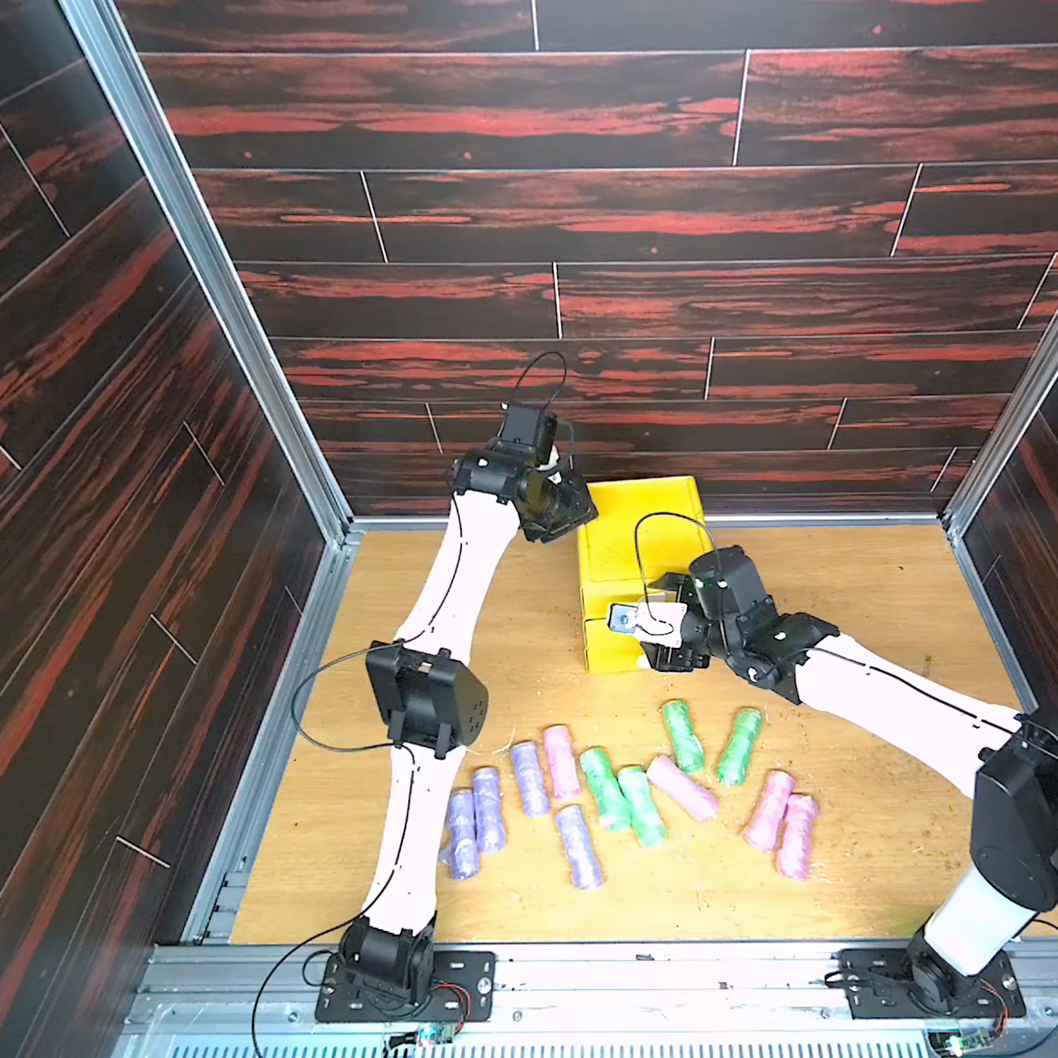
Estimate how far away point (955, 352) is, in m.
0.976
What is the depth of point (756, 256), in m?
0.862
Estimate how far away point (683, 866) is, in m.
0.850
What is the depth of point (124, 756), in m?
0.731
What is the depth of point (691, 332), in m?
0.954
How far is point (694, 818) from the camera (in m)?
0.869
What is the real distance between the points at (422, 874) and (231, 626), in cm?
50.6
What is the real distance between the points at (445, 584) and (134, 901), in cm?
54.6
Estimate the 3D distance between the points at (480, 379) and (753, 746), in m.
0.694
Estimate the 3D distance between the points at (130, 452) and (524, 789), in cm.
63.0
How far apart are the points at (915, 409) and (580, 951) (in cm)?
95.0
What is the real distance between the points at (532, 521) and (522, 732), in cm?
34.0
